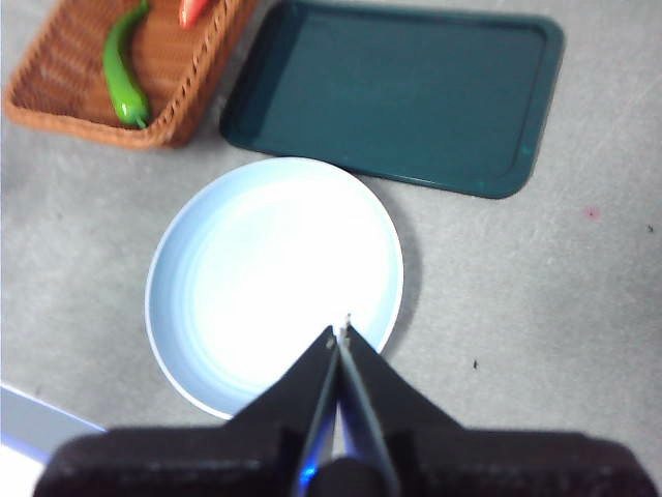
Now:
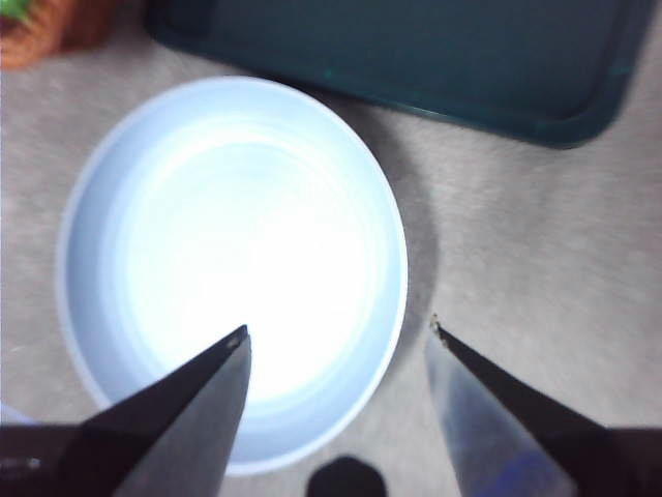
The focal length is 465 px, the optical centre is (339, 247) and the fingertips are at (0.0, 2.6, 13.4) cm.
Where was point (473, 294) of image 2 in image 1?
[446, 291]
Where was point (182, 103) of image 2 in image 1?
[250, 174]
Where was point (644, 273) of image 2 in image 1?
[555, 270]
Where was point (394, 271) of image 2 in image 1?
[393, 274]
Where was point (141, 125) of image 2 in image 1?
[221, 186]
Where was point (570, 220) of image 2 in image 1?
[506, 241]
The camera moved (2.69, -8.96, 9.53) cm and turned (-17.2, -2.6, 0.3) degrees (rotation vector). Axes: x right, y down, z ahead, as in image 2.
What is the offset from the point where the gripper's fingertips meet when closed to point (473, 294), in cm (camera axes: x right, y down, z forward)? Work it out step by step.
Match in image 1: (446, 291)
Lens distortion: small
Without the rotation = (446, 291) rotated by (17.2, 2.6, -0.3) degrees = (471, 149)
Disparity in y = 149 − 294 = -145 px
Pixels from centre = 149 − 247 = -98 px
Depth = (focal length × move down − pixels from centre × move ahead) ÷ disparity = (465 × (-8.96) − (-98) × 9.53) ÷ (-145) = (-4166.4 − (-933.94)) ÷ (-145) = -3232.46 ÷ (-145) = 22.3 cm
Right of the camera = (x − centre x) × depth ÷ focal length = (473 − 339) × 22.3 ÷ 465 = 6.4 cm
Down from the camera = (y − centre y) × depth ÷ focal length = (294 − 247) × 22.3 ÷ 465 = 2.3 cm
From the fingertips = (right, down, depth) − fingertips = (6.4, 2.3, 22.3) − (0.0, 2.6, 13.4) = (6.4, -0.3, 8.9) cm
Would closing now pinch that exact spot? no
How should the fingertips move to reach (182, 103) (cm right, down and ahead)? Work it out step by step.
Match in image 1: (250, 174)
Lens distortion: small
Without the rotation = (250, 174) rotated by (17.2, 2.6, -0.3) degrees = (263, 21)
Disparity in y = 21 − 103 = -82 px
Pixels from centre = 21 − 247 = -226 px
Depth = (focal length × move down − pixels from centre × move ahead) ÷ disparity = (465 × (-8.96) − (-226) × 9.53) ÷ (-82) = (-4166.4 − (-2153.78)) ÷ (-82) = -2012.62 ÷ (-82) = 24.5 cm
Right of the camera = (x − centre x) × depth ÷ focal length = (182 − 339) × 24.5 ÷ 465 = -8.3 cm
Down from the camera = (y − centre y) × depth ÷ focal length = (103 − 247) × 24.5 ÷ 465 = -7.6 cm
From the fingertips = (right, down, depth) − fingertips = (-8.3, -7.6, 24.5) − (0.0, 2.6, 13.4) = (-8.3, -10.2, 11.1) cm
Would closing now pinch that exact spot? no
